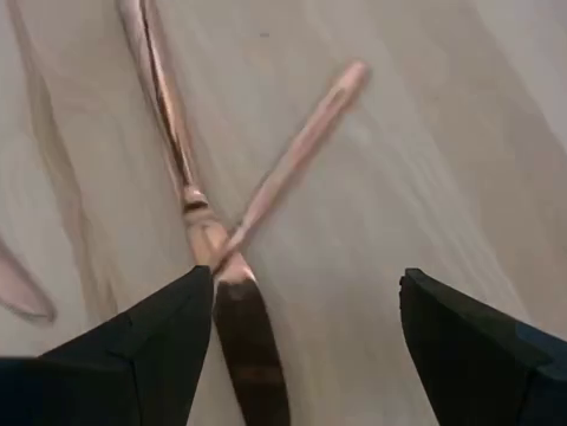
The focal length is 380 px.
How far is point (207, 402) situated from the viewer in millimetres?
133

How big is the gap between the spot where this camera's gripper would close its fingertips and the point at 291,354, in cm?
4.3

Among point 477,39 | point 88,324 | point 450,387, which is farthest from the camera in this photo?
point 477,39

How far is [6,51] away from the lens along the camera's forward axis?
0.163 metres

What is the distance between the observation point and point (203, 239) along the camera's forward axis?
0.146 m

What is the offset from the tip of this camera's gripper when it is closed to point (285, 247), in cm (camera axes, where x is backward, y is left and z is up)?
(-3.7, 0.7, 0.6)

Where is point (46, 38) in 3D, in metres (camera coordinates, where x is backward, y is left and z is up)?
(-0.165, 0.105, 0.077)

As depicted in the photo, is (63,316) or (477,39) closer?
(63,316)

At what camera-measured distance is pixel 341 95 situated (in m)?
0.162

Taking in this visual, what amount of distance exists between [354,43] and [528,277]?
0.119 metres

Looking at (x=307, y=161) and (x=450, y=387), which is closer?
(x=450, y=387)

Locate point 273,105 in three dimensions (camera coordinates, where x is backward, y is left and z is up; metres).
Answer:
(-0.160, 0.004, 0.045)

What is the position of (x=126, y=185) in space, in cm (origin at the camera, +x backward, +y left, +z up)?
(-15.0, 6.2, 1.1)

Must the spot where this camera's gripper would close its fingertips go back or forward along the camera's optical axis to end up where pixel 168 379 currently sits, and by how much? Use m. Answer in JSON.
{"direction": "back", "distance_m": 0.040}

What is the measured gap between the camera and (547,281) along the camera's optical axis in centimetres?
14.7

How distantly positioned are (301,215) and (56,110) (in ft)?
0.367

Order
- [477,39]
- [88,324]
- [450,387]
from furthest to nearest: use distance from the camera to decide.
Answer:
1. [477,39]
2. [88,324]
3. [450,387]

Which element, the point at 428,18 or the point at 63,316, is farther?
the point at 428,18

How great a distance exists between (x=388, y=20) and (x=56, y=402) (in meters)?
0.183

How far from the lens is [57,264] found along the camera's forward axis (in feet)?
0.467

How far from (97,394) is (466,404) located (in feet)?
0.223

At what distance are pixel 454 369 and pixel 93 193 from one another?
137 mm

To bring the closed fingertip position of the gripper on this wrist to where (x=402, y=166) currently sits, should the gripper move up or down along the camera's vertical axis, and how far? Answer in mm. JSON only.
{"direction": "up", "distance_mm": 38}

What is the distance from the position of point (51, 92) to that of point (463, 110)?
0.572 ft

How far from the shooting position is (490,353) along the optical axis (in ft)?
0.226

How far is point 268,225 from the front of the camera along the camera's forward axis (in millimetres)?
148

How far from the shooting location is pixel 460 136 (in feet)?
0.523
